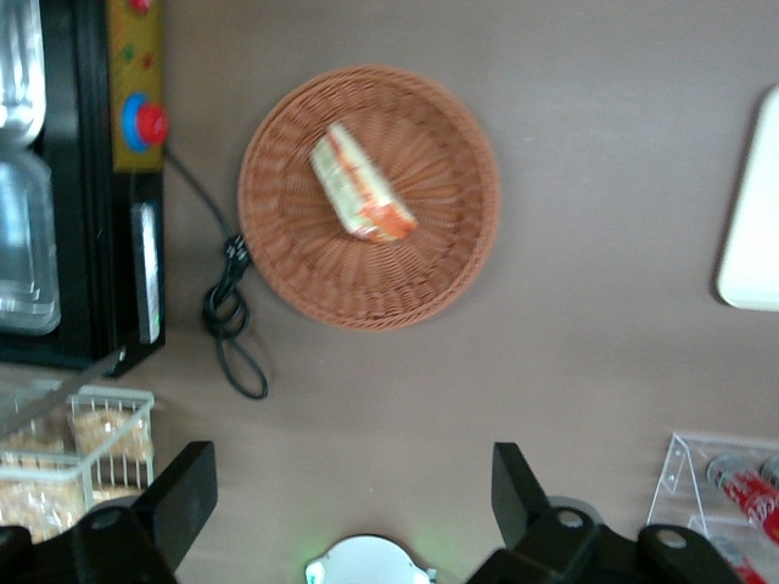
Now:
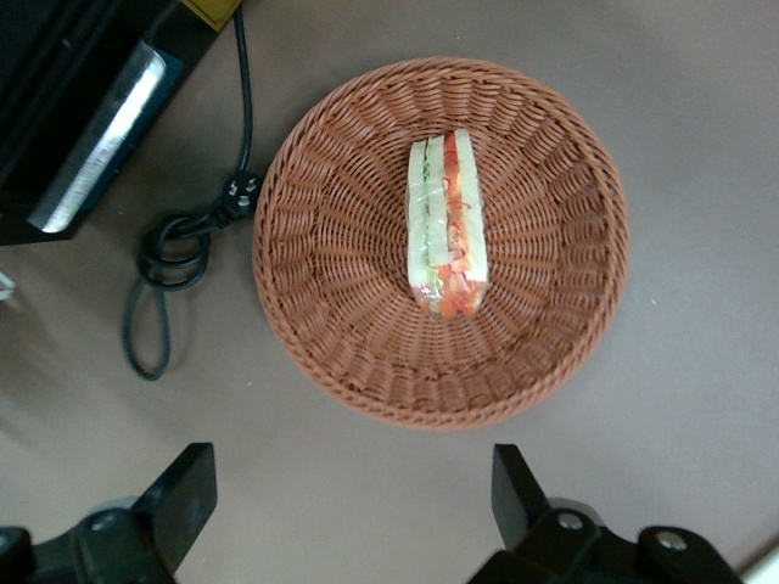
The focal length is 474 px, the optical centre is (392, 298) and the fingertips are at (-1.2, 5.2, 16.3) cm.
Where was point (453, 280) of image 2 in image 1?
[375, 213]
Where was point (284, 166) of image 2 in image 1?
[247, 218]
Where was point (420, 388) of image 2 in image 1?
[419, 291]
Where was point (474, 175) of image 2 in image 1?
[354, 146]
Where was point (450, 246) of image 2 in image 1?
[360, 196]
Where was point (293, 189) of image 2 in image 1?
[264, 226]
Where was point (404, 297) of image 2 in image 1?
[371, 244]
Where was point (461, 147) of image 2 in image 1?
[337, 134]
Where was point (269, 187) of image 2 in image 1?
[249, 236]
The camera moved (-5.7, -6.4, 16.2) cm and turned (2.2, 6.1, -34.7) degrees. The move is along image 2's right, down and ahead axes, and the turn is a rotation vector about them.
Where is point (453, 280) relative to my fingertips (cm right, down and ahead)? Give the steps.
Same point in image 1: (375, 213)
Lens distortion: small
With the camera's turn undone = (375, 213) rotated by (-2.2, -6.1, 34.7) degrees = (374, 221)
Parallax in x = 374 - 453 = -79 px
Pixels from centre = 374 - 392 = -18 px
Depth = (focal length · move right - pixels from centre · move ahead) / parallax = (474 · (-5.7) - (-18) · 16.2) / (-79) = (-2701.8 - (-291.6)) / (-79) = -2410.2 / (-79) = 30.5 cm
Right of the camera = (x - centre x) · depth / focal length = (453 - 392) · 30.5 / 474 = 3.9 cm
Down from the camera = (y - centre y) · depth / focal length = (280 - 298) · 30.5 / 474 = -1.2 cm
From the fingertips = (right, down, depth) - fingertips = (3.9, -1.2, 30.5) - (-1.2, 5.2, 16.3) = (5.1, -6.4, 14.2) cm
Between the fingers? no
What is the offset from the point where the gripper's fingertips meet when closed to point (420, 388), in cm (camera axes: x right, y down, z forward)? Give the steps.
Same point in image 1: (419, 291)
Lens distortion: small
With the camera's turn undone = (419, 291) rotated by (-2.2, -6.1, 34.7) degrees = (365, 310)
Parallax in y = 310 - 388 = -78 px
Pixels from centre = 310 - 298 = 12 px
Depth = (focal length · move down - pixels from centre · move ahead) / parallax = (474 · (-6.4) - 12 · 16.2) / (-78) = (-3033.6 - 194.4) / (-78) = -3228 / (-78) = 41.4 cm
Right of the camera = (x - centre x) · depth / focal length = (420 - 392) · 41.4 / 474 = 2.4 cm
Down from the camera = (y - centre y) · depth / focal length = (388 - 298) · 41.4 / 474 = 7.9 cm
From the fingertips = (right, down, depth) - fingertips = (2.4, 7.9, 41.4) - (-1.2, 5.2, 16.3) = (3.6, 2.7, 25.1) cm
Between the fingers? no
